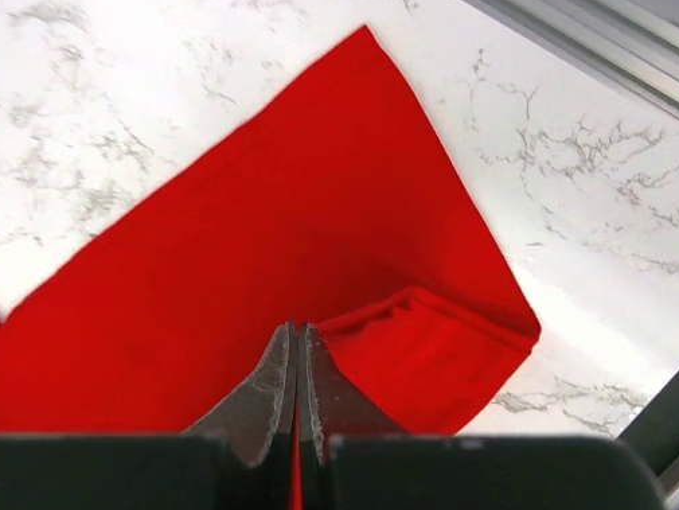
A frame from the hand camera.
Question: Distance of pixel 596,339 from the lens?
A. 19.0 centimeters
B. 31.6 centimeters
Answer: B

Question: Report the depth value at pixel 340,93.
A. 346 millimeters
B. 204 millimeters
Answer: A

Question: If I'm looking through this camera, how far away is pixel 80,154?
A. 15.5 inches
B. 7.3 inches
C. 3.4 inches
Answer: A

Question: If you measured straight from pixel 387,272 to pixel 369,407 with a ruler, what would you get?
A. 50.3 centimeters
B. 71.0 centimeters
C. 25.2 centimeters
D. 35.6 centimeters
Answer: C

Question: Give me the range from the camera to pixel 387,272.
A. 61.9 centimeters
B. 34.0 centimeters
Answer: B

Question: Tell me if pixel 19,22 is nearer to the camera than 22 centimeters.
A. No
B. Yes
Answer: A

